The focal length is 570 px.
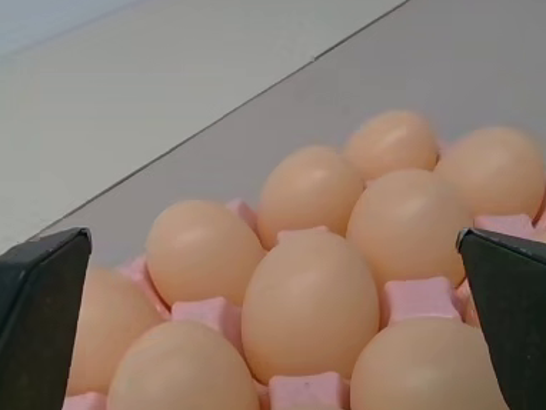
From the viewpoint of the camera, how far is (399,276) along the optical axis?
0.169m

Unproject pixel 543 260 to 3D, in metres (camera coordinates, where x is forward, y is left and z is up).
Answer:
(0.081, -0.038, -0.008)

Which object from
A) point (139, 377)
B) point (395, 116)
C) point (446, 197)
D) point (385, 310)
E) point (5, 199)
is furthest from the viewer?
point (5, 199)

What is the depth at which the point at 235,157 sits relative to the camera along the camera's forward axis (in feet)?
1.026

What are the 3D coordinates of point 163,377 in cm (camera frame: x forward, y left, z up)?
(13.0, 2.6, -4.1)

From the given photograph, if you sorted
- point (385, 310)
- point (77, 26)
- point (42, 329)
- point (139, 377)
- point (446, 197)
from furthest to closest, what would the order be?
1. point (77, 26)
2. point (446, 197)
3. point (385, 310)
4. point (139, 377)
5. point (42, 329)

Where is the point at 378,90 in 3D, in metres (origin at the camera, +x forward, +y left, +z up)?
(0.362, -0.065, 0.072)

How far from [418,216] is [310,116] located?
18.2cm

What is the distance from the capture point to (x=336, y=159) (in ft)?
0.687

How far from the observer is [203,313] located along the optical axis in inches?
6.40

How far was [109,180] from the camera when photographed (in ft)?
1.025

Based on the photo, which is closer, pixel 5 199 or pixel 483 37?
pixel 5 199

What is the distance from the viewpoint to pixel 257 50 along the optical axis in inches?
18.78

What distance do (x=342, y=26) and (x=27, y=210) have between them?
0.319 metres

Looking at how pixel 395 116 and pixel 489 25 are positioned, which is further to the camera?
pixel 489 25

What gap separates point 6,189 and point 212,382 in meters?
0.249

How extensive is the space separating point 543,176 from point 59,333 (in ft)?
0.588

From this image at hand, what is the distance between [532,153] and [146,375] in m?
0.154

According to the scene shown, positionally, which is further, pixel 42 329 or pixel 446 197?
pixel 446 197

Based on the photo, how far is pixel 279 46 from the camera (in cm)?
47.5

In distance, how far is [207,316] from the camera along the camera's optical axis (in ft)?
0.528

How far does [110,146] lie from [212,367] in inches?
9.88

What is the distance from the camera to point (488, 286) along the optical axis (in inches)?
3.77
